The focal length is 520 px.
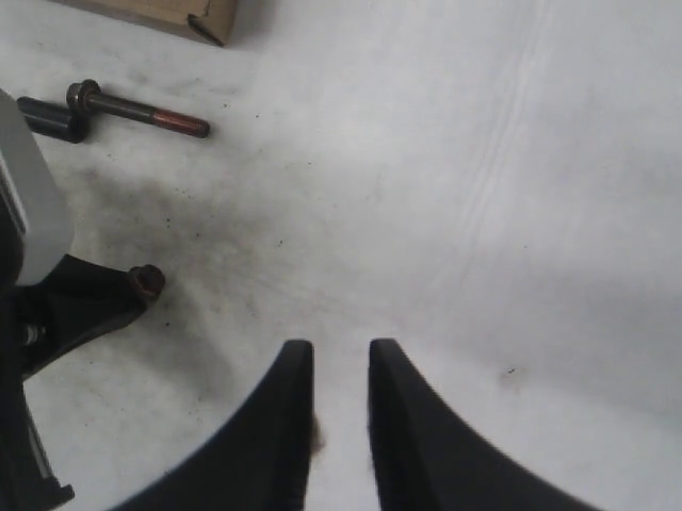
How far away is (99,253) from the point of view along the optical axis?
0.29 m

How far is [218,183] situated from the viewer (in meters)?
0.28

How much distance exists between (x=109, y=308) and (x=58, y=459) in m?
0.12

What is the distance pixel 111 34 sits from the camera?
28.4cm

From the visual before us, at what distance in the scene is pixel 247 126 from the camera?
0.28 m

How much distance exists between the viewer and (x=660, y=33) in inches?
9.59

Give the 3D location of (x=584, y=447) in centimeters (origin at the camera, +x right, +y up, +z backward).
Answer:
(11.7, -10.4, -25.4)

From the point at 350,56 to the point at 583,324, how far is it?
0.17 m

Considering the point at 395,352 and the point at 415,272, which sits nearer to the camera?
the point at 395,352

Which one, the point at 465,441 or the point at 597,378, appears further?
the point at 597,378

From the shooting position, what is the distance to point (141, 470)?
0.29 metres

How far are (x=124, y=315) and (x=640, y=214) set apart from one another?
0.821 feet

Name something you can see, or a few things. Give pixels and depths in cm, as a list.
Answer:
- sleeve [48, 118]: 27.5 cm
- loose bolt [140, 110]: 27.4 cm

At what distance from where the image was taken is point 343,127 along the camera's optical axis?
0.27 meters

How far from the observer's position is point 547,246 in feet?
0.83

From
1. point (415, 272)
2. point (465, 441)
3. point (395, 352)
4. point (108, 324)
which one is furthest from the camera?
point (415, 272)

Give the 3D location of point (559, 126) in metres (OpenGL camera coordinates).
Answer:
(0.105, 0.051, -0.252)

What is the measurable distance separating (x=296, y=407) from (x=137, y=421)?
24.1 cm
